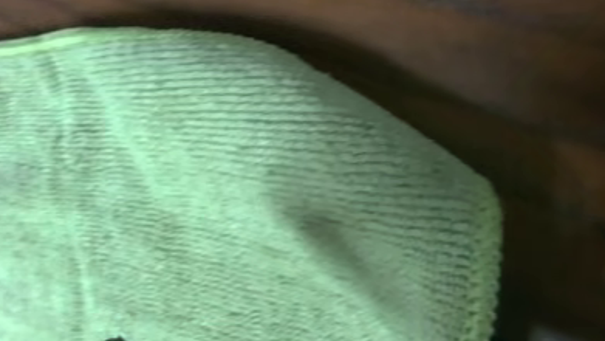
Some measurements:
Operator: the depth at pixel (158, 104) (inches)? Tell me briefly.
Robot: The photo places pixel (158, 104) at a depth of 5.7 inches.
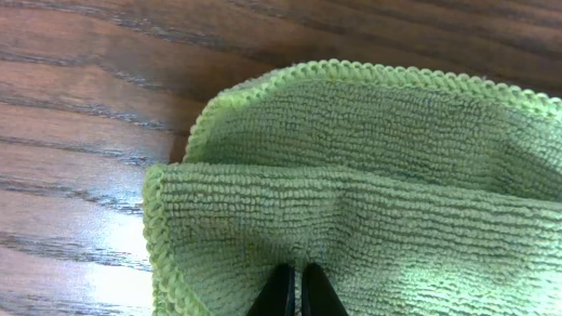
Operator: the depth at pixel (389, 88) (inches)? Tell me briefly.
Robot: The photo places pixel (389, 88) at a depth of 3.5 inches.
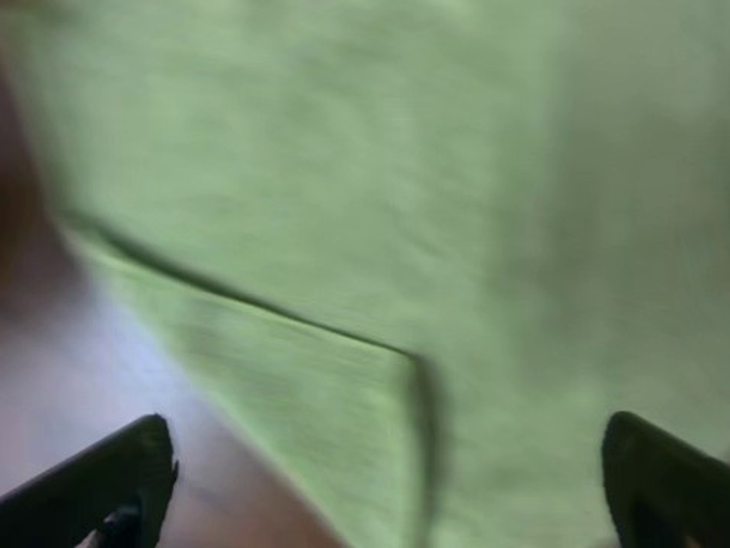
Operator: the depth at pixel (259, 478) (inches)? Tell me briefly.
Robot: The photo places pixel (259, 478) at a depth of 9.8 inches.
